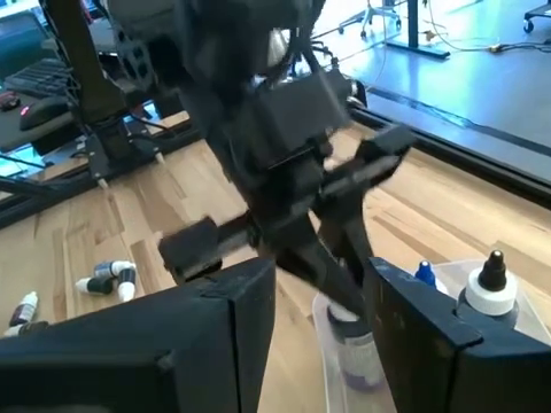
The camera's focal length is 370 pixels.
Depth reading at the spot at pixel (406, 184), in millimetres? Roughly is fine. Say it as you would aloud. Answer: Four hundred sixty-six millimetres.
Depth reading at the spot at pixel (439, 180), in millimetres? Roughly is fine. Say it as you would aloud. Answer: Four hundred fifty-six millimetres.
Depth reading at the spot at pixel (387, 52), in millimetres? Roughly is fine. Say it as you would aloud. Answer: Three thousand one hundred eighty millimetres.
